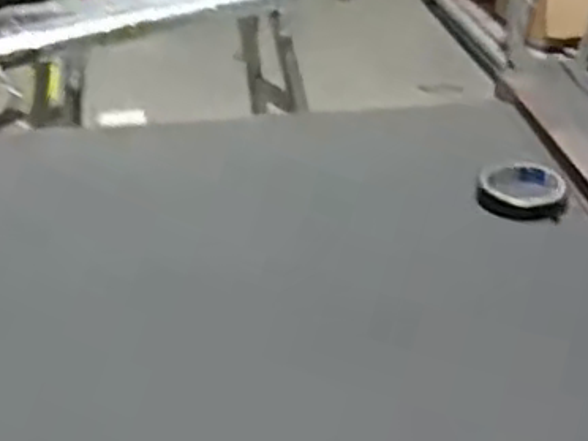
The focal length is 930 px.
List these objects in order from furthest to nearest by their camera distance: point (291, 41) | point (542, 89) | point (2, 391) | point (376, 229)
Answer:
1. point (291, 41)
2. point (542, 89)
3. point (376, 229)
4. point (2, 391)

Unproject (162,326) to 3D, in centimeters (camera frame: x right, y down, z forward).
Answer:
(-9.2, 7.4, 64.6)

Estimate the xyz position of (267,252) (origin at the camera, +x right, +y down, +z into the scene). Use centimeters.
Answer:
(-1.9, 2.3, 68.6)

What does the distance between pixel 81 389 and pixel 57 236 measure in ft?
0.34

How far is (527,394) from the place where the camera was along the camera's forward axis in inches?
25.56

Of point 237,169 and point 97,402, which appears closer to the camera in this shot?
point 97,402

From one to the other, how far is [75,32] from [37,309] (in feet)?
3.39

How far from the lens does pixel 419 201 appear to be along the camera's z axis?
71.7 cm

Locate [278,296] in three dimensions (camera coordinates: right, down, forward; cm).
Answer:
(-1.1, 5.5, 68.1)

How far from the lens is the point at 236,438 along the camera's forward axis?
0.65 meters

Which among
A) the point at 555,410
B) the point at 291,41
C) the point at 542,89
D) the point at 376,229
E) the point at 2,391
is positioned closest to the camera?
the point at 2,391

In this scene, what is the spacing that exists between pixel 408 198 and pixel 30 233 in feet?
0.94

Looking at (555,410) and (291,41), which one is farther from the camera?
(291,41)

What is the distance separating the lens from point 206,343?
65.5 centimetres

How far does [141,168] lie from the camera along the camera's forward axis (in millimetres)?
659

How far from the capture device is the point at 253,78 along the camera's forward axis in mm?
1983

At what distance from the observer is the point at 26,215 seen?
604 mm

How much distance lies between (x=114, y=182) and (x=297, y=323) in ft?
0.55

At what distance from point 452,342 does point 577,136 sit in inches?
18.30

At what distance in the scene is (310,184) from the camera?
707 millimetres

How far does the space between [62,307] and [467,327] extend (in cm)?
28.6

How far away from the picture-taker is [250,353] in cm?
66.3

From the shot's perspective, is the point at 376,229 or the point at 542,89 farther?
the point at 542,89
